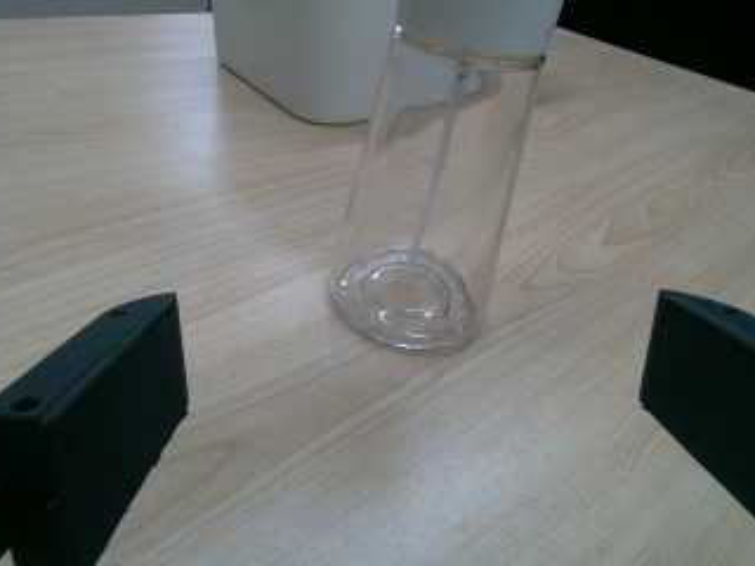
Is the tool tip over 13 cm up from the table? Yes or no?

No.

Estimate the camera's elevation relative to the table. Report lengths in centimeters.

13.7 cm.

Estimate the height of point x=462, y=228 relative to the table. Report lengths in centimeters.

4.9 cm.

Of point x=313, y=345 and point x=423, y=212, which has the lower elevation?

Point x=313, y=345.

